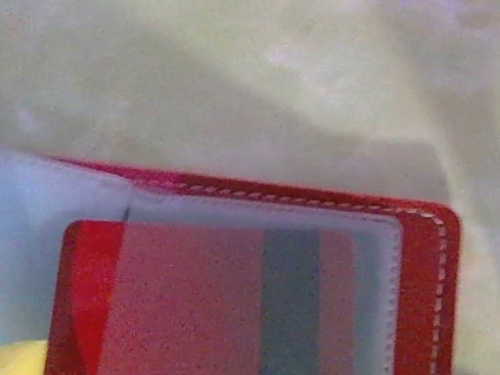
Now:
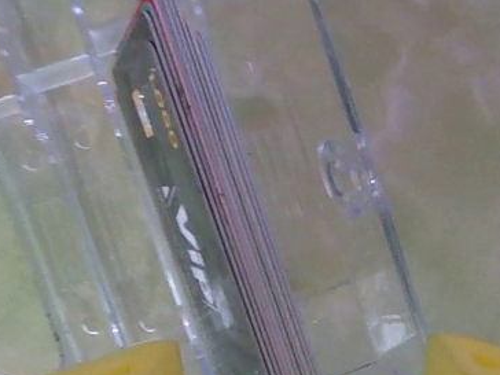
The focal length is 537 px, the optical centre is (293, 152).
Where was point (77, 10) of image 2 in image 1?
out of view
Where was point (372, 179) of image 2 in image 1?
out of view
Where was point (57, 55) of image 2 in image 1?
out of view
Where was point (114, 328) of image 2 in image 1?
out of view
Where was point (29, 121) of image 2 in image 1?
out of view
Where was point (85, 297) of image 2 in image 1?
out of view
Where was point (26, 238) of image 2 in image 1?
out of view
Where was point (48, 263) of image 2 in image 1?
out of view
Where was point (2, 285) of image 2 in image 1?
out of view
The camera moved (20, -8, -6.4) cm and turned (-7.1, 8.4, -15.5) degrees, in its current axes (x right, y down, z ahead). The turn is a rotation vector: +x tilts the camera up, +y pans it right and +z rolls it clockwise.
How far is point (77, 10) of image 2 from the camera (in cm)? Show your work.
In image 1: out of view, so can't triangulate
Depth: about 18.8 cm
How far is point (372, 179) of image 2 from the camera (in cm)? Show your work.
In image 1: out of view, so can't triangulate
Depth: about 20.3 cm
